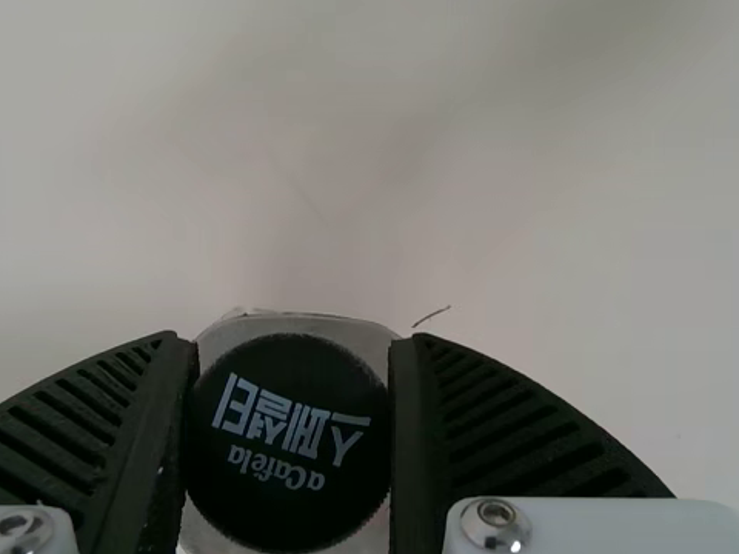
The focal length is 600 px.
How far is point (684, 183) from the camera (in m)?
0.328
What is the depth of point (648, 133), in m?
0.334
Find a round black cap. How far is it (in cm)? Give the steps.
Location: (290, 414)
Opposite edges: (287, 334), (287, 553)
Apparent size = 553 - 334 = 219 px
Physical size ~ 3.8 cm
Depth = focal length * physical size / apparent size = 600 * 3.8 / 219 = 10.4 cm
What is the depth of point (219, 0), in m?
0.331
